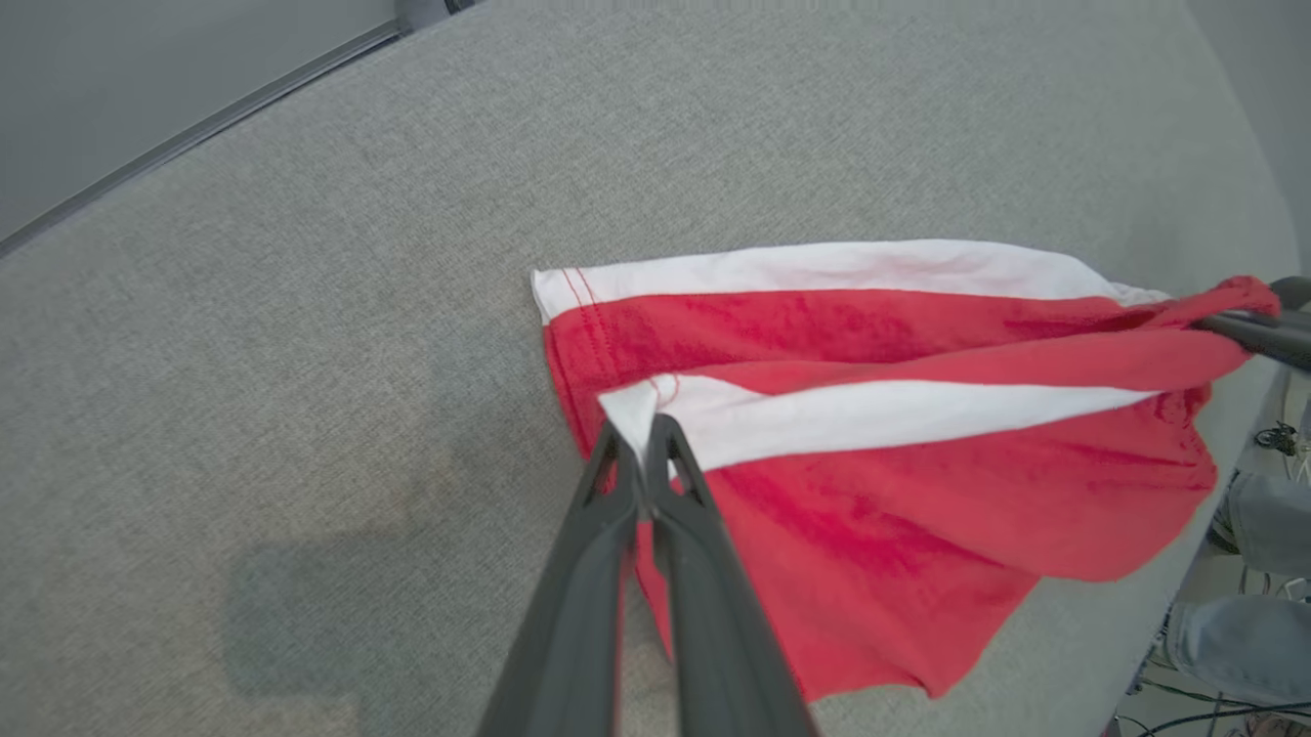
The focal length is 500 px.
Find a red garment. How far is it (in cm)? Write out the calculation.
Location: (826, 341)
Edge pixels: (903, 243), (918, 685)
Size in pixels = sqrt((918 - 903)^2 + (685 - 243)^2) = 442 px
Physical size ≈ 18.2 cm
Depth = focal length * physical size / size in pixels = 500 * 18.2 / 442 = 20.6 cm
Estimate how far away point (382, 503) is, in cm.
15.7
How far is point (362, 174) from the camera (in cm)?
17.2
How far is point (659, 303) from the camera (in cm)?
18.6
